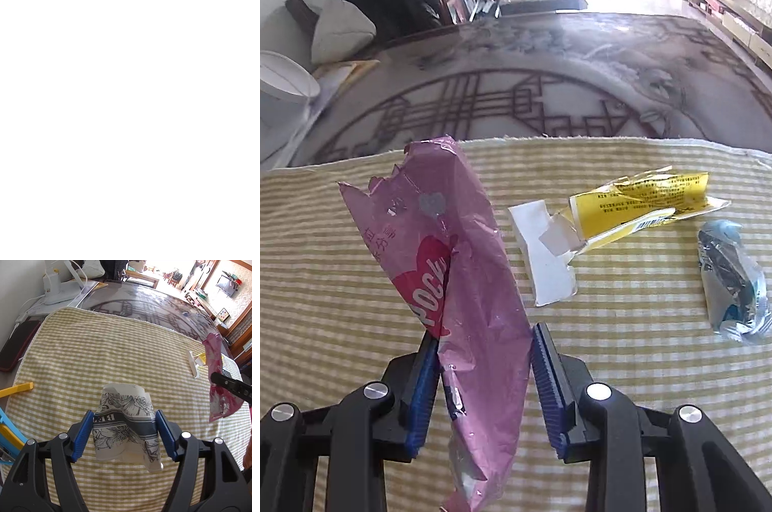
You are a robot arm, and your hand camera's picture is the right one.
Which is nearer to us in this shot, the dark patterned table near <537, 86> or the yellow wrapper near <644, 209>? The yellow wrapper.
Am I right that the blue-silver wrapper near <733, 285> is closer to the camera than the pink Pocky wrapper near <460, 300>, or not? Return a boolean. False
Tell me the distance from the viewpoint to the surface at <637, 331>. 18.9 centimeters.
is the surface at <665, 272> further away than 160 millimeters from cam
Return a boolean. True
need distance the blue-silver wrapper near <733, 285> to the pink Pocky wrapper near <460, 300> 16.3 centimeters.
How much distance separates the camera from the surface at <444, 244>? 11.1 centimeters.
